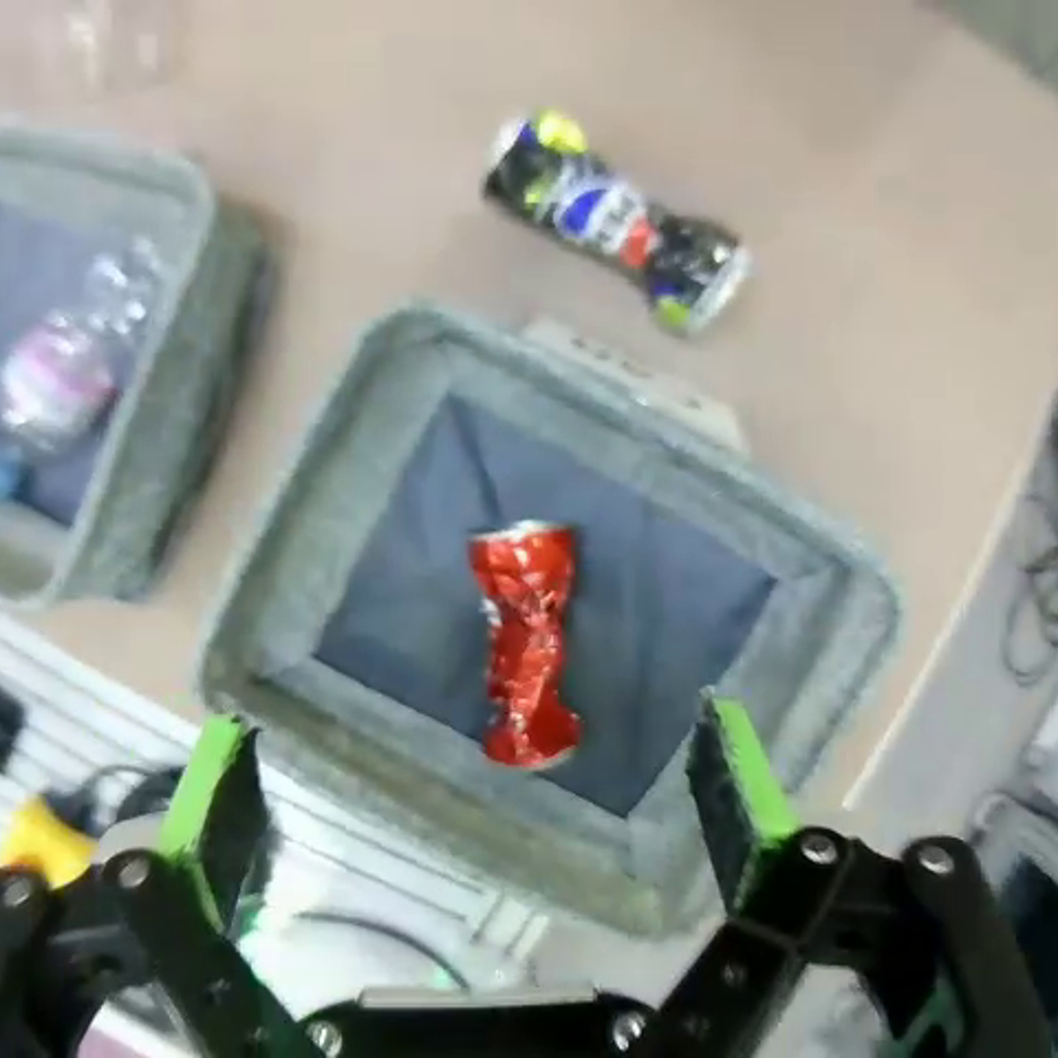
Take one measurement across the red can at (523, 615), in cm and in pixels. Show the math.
True span ≈ 12.1 cm
Opposite edges: (521, 523), (528, 768)
Apparent span = √((528 − 521)² + (768 − 523)²) = 245 px
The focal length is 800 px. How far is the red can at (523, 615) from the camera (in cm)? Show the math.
Depth = focal length × true span / apparent span = 800 × 12.1 / 245 = 39.5 cm
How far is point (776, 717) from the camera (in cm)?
38.9
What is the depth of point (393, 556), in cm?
42.2
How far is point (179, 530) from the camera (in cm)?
43.9
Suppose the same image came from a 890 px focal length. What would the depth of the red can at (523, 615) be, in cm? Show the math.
Depth = focal length × true span / apparent span = 890 × 12.1 / 245 = 44.0 cm
